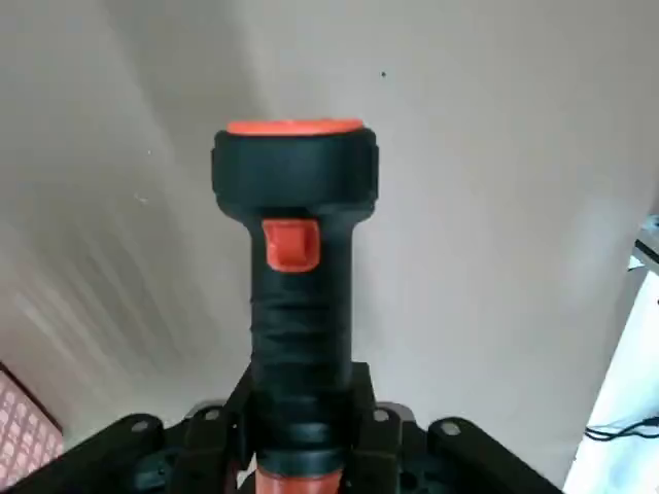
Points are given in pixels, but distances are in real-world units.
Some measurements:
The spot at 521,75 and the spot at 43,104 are 36.1 centimeters apart.
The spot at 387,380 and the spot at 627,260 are 31.2 centimeters apart.
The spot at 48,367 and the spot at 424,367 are 43.5 centimeters apart.
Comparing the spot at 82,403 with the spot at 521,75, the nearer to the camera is the spot at 521,75.
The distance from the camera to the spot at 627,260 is 44.7 centimeters.
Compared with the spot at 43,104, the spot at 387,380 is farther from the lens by 22.9 centimeters.
